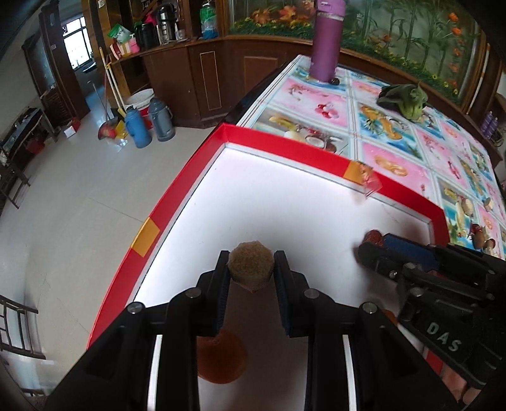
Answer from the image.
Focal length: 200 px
Operator: Verify: width of the small round brown longan at (250, 261) > 5.7 centimetres? Yes or no?
Robot: No.
Operator: How far from the camera would you say the small round brown longan at (250, 261) is? Answer in cm.
Robot: 10.2 centimetres.
